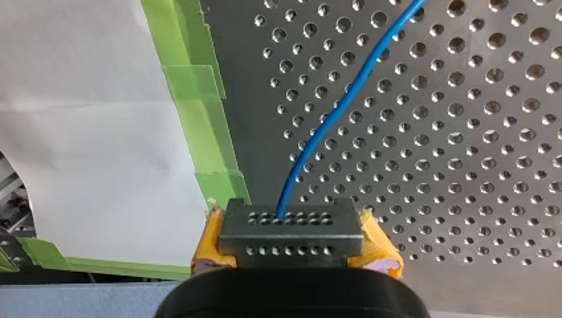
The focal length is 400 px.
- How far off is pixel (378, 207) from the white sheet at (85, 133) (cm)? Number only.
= 26.7
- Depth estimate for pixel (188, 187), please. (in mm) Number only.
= 358
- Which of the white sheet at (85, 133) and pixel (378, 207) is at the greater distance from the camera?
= white sheet at (85, 133)
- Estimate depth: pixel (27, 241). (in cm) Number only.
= 50.5
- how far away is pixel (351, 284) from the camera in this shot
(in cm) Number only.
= 9.1
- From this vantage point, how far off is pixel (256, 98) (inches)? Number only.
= 11.1
